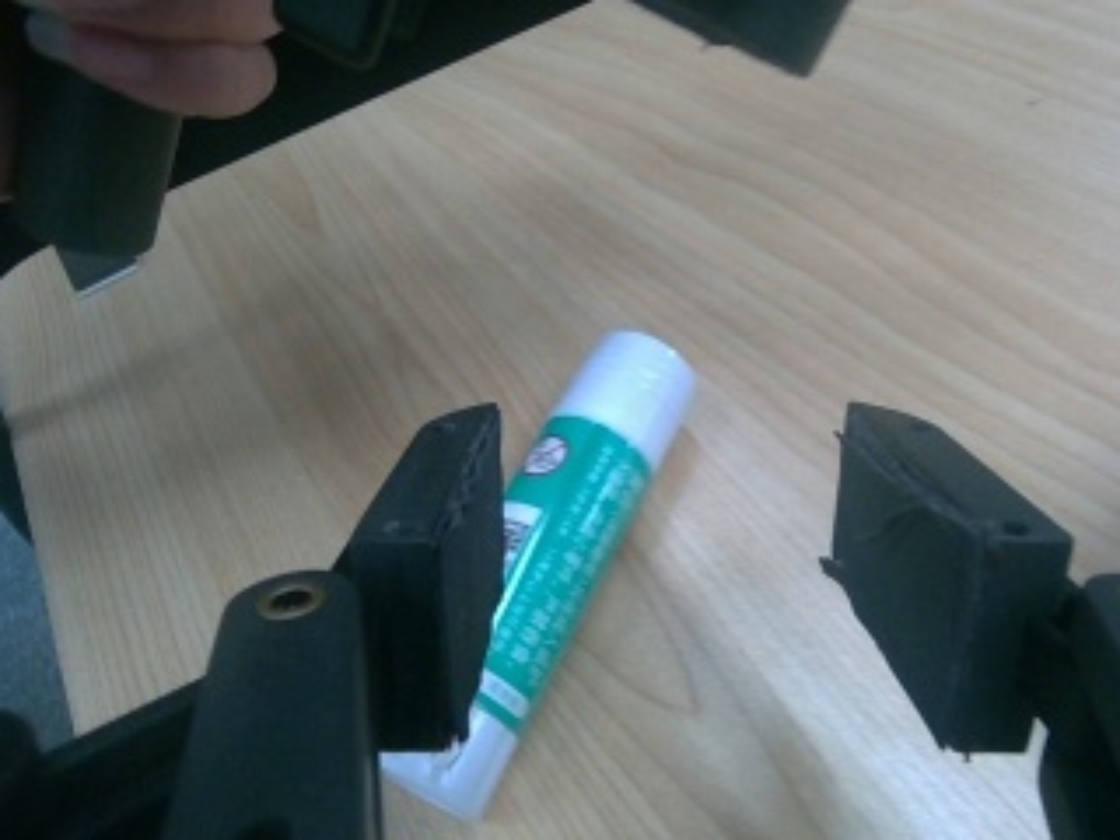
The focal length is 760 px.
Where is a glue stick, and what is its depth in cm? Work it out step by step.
Position in the image: (575, 561)
Edge pixels: (420, 797), (653, 342)
Size in pixels = √((653 - 420)² + (797 - 342)²) = 511 px
Physical size ≈ 9.5 cm
Depth = focal length × physical size / size in pixels = 760 × 9.5 / 511 = 14.1 cm
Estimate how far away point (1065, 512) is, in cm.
15.2
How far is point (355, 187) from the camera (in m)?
0.261
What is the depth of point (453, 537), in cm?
7.5
